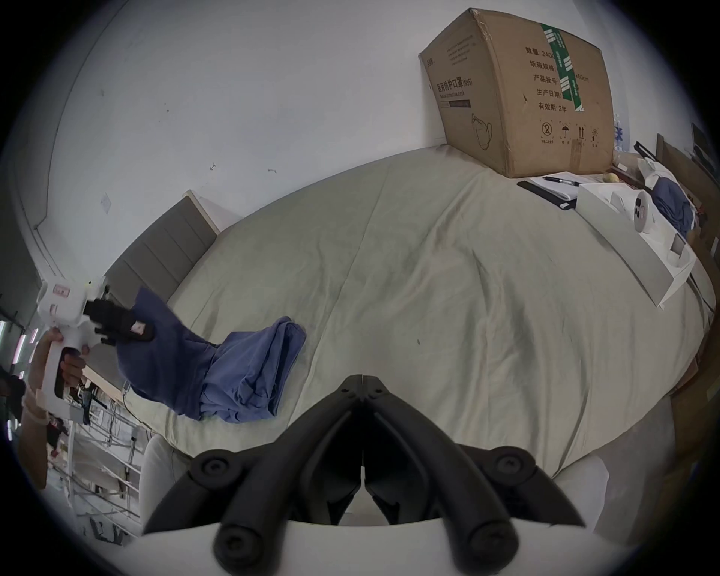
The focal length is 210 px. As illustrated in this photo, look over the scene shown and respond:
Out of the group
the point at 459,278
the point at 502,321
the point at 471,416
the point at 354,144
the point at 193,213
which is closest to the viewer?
the point at 471,416

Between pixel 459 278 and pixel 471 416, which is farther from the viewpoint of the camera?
pixel 459 278

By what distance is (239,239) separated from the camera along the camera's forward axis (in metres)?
0.832

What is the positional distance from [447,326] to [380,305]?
99 mm

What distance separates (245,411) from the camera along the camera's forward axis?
0.231 meters

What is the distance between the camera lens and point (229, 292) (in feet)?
1.693

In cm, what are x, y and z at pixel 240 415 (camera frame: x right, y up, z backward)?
(-16.6, -17.7, -23.4)

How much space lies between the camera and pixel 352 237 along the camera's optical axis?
1.515 ft

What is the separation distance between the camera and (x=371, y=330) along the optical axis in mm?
281

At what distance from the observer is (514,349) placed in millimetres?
192

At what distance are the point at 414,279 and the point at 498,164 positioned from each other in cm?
50.7

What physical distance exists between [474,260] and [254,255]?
60.4 cm

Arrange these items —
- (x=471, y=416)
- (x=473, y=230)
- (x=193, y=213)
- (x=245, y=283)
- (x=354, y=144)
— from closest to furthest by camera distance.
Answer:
1. (x=471, y=416)
2. (x=473, y=230)
3. (x=245, y=283)
4. (x=354, y=144)
5. (x=193, y=213)

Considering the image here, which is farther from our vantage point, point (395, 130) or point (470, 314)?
point (395, 130)

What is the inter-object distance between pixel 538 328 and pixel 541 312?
1.02 inches

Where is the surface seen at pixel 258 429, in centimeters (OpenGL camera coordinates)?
(-13.6, -19.0, -22.6)

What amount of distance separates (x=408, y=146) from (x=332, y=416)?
3.802ft

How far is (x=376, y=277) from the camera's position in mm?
346

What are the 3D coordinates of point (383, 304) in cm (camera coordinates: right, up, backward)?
(3.3, -2.3, -30.2)

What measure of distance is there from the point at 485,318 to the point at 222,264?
32.70 inches

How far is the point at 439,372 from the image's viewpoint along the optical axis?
0.211 m

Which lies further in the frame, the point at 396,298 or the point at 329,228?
the point at 329,228

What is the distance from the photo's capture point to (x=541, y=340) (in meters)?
0.182
